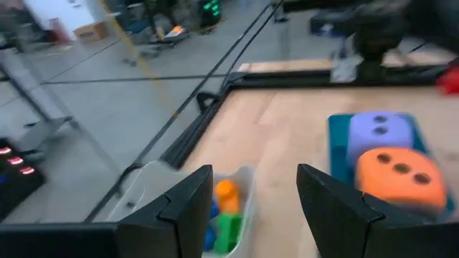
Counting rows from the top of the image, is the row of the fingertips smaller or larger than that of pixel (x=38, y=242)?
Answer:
Smaller.
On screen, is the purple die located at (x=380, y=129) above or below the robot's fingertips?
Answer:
Above.
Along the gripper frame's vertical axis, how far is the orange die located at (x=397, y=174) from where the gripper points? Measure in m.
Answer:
Down: 0.086 m.
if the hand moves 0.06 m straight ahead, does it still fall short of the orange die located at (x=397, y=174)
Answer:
Yes.
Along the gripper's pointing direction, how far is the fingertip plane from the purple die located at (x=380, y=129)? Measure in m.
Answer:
0.220 m.
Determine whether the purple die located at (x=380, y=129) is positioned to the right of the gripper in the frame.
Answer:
Yes.
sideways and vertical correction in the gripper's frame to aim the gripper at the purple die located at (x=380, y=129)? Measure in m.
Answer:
Right: 0.206 m, down: 0.056 m.
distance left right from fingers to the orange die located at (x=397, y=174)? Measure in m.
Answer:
Right: 0.187 m.
